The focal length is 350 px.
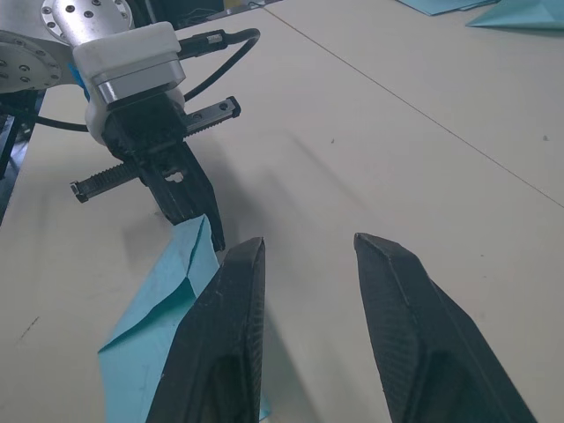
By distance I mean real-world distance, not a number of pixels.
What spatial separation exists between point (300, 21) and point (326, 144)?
32.7 centimetres

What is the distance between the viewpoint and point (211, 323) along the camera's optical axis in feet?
0.21

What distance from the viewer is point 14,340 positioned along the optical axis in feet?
0.64

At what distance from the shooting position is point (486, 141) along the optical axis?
277mm

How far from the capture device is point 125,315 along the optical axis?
0.625ft

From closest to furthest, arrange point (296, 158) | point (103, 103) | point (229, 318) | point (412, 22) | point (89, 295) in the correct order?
point (229, 318) → point (103, 103) → point (89, 295) → point (296, 158) → point (412, 22)

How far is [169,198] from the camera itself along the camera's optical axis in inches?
7.33

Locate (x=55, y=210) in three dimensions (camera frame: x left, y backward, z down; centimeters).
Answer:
(18.4, -27.6, 0.1)

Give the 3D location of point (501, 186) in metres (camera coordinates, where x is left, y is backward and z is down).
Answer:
(-0.158, -0.244, -0.017)

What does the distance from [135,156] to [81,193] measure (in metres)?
0.04

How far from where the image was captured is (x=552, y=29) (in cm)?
41.0

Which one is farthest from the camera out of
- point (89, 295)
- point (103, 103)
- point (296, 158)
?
point (296, 158)

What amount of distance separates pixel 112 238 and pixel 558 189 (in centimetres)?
31.8

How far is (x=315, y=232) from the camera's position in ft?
0.75

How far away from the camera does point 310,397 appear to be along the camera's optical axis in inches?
6.20

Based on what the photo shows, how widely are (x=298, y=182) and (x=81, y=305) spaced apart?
0.542ft

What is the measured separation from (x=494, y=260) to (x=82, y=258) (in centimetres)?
26.6

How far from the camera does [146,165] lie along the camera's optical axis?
18.7cm

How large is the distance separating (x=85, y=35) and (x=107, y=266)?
13.8 centimetres

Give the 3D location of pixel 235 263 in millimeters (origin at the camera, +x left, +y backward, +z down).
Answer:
(10, -77, 12)

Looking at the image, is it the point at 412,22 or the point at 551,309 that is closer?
the point at 551,309

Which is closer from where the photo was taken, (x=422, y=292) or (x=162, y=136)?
(x=422, y=292)

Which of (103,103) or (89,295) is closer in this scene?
(103,103)
